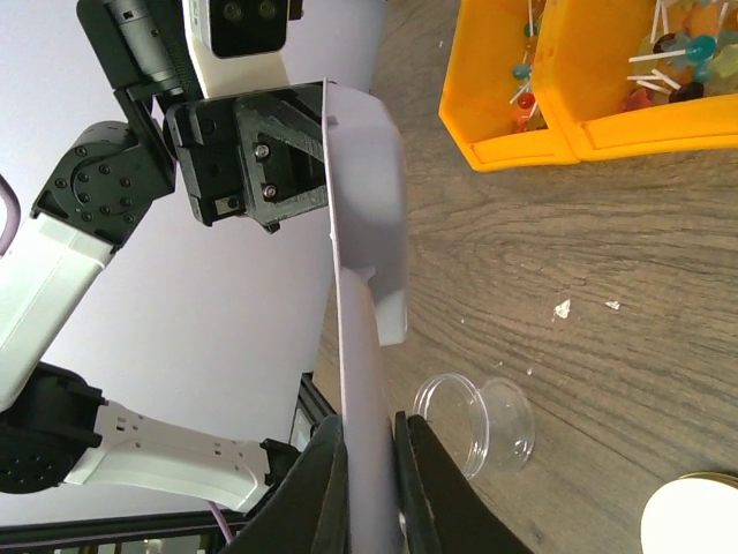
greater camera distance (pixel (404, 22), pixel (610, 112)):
pixel (404, 22)
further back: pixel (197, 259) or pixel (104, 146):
pixel (197, 259)
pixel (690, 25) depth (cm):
27.3
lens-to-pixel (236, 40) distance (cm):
21.5
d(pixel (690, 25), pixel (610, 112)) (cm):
6.1
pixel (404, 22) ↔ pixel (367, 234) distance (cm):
66.1
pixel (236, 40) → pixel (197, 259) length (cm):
59.7
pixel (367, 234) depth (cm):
13.8
